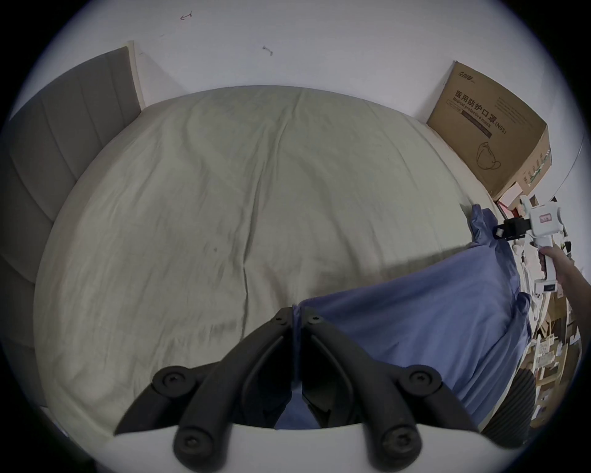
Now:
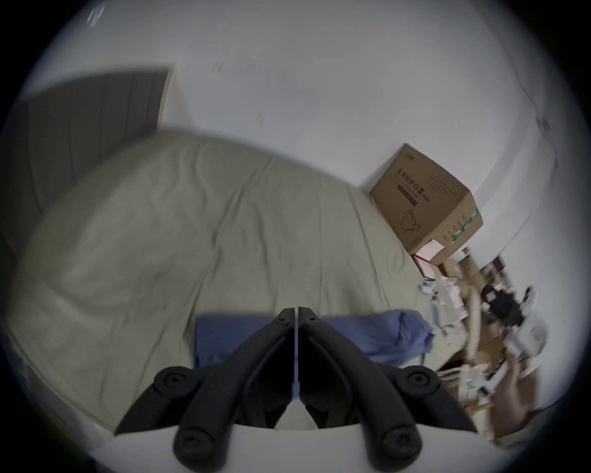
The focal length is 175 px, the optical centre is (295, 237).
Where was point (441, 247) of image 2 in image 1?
[520, 190]
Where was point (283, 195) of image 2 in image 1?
[340, 134]
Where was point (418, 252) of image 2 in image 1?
[501, 198]
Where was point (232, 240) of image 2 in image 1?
[273, 249]
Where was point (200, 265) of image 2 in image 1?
[218, 335]
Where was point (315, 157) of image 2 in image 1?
[355, 84]
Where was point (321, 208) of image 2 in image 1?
[397, 147]
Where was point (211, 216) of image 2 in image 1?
[219, 203]
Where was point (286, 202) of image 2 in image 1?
[348, 144]
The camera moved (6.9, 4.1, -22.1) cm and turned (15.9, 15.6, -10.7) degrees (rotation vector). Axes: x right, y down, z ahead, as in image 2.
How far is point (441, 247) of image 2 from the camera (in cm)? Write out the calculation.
Same point in image 1: (520, 190)
Lens distortion: too large to triangulate
Estimated depth ~ 84.3 cm
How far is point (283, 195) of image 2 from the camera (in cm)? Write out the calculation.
Same point in image 1: (340, 134)
Lens distortion: too large to triangulate
Estimated depth ~ 59.7 cm
